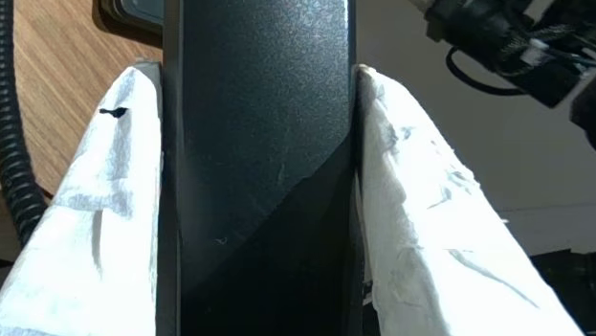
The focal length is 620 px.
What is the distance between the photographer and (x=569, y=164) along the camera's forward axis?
39.08 inches

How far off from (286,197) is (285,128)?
11 mm

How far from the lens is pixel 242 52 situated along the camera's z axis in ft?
0.33

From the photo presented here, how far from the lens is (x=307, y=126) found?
4.04 inches

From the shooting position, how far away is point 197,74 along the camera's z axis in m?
0.10

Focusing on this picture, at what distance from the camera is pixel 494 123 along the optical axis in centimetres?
106.4

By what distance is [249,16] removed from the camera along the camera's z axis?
0.10m

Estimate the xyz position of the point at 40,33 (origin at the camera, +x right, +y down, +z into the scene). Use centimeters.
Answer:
(-16.0, -8.3, 36.5)

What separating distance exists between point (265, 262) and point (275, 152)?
0.058 ft

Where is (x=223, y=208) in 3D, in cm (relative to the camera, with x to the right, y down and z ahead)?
(-1.2, 0.6, 9.9)

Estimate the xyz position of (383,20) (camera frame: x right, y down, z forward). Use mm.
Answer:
(156, -276, 1186)

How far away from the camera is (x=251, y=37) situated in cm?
10.0

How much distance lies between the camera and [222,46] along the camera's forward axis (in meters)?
0.10

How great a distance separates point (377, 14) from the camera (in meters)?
1.20
